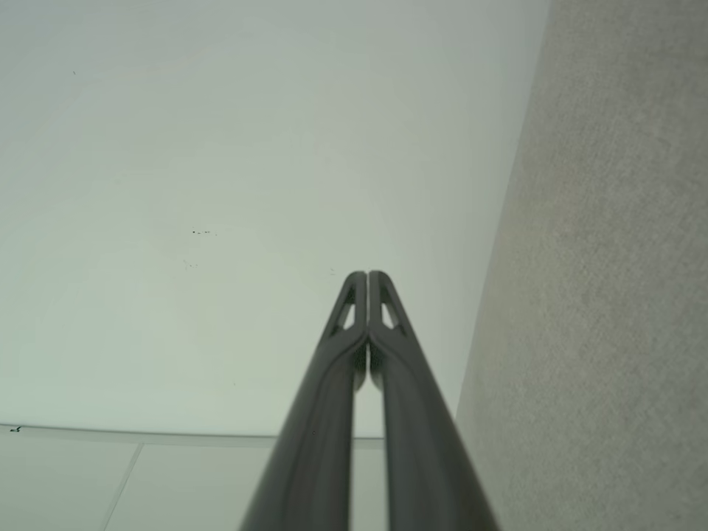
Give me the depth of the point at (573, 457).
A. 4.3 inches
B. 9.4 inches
B.
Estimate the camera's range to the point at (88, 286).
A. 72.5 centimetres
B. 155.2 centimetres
A.
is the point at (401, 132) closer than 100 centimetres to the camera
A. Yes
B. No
A.
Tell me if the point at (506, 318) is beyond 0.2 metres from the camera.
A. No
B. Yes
B.
